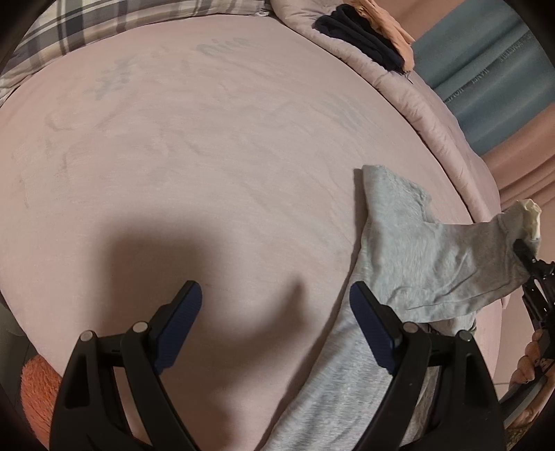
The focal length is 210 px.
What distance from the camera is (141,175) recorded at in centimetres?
13.5

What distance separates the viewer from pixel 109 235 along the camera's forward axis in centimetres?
11.0

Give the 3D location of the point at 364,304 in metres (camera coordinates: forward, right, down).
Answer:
(0.095, 0.043, 0.038)

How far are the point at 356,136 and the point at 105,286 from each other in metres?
0.342

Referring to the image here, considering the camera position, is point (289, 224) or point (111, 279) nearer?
point (111, 279)

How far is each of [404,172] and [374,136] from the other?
0.084 m

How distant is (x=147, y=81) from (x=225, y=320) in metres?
0.255

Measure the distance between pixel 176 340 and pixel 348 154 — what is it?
0.269 metres

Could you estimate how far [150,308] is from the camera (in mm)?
110

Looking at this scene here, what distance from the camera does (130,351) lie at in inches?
2.05

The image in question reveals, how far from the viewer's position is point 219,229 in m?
0.149

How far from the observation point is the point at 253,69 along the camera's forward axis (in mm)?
246

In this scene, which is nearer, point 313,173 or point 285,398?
point 285,398

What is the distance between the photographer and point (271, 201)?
178mm

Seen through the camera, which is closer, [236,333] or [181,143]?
[236,333]

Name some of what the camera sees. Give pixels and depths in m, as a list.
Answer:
- pink bedsheet [208,156]: 0.166 m

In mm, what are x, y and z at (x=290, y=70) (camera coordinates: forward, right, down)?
(288, 21, -264)

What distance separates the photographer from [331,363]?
0.442 ft
